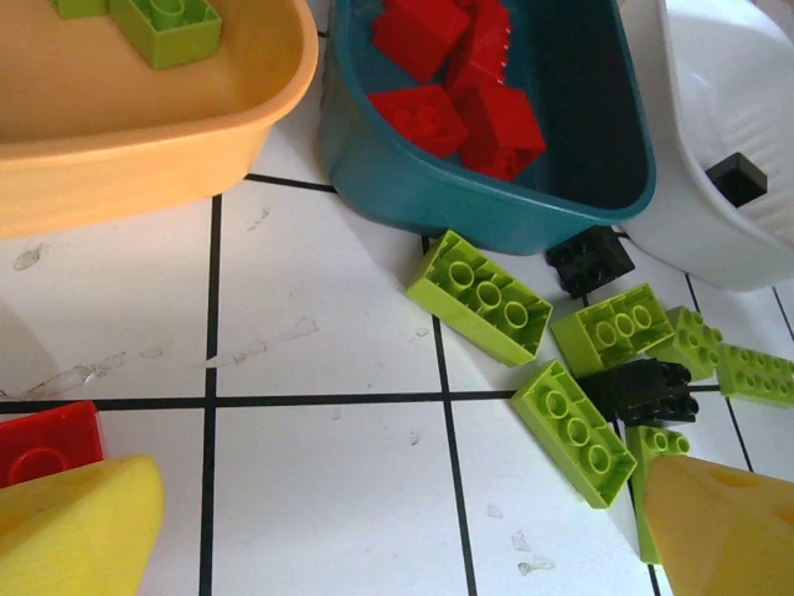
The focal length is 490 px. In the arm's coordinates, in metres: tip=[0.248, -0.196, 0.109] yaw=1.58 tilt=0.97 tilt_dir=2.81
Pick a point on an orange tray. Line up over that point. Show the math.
Orange tray: pixel (148, 138)
Spot straight below the gripper: (278, 499)
Offset right in the image: about -0.061 m
Offset up in the image: about 0.089 m
Image right, in the arm's axes = (cos(yaw), sin(yaw)) = (cos(1.58), sin(1.58)) = (-0.009, 1.000)
Image up, in the arm's axes = (-sin(yaw), cos(yaw)) = (-1.000, -0.009)
Move = offset right * image right + offset up * image up = -0.061 * (-0.009, 1.000) + 0.089 * (-1.000, -0.009) = (-0.088, -0.062) m
Goal = tip + move = (0.248, -0.196) + (-0.088, -0.062) = (0.160, -0.258) m
Distance to move = sqrt((-0.088)^2 + (-0.062)^2) = 0.108 m
Lined up to begin with (within 0.02 m)? 0.108 >= 0.02, so no
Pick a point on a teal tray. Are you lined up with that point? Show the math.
Teal tray: pixel (372, 162)
Spot straight below the gripper: (278, 499)
Offset right in the image: about 0.012 m
Offset up in the image: about 0.121 m
Image right, in the arm's axes = (cos(yaw), sin(yaw)) = (cos(1.58), sin(1.58)) = (-0.009, 1.000)
Image up, in the arm's axes = (-sin(yaw), cos(yaw)) = (-1.000, -0.009)
Move = offset right * image right + offset up * image up = 0.012 * (-0.009, 1.000) + 0.121 * (-1.000, -0.009) = (-0.121, 0.011) m
Goal = tip + move = (0.248, -0.196) + (-0.121, 0.011) = (0.127, -0.185) m
Distance to move = sqrt((-0.121)^2 + 0.011^2) = 0.121 m
Lined up (within 0.02 m)? 0.121 >= 0.02, so no
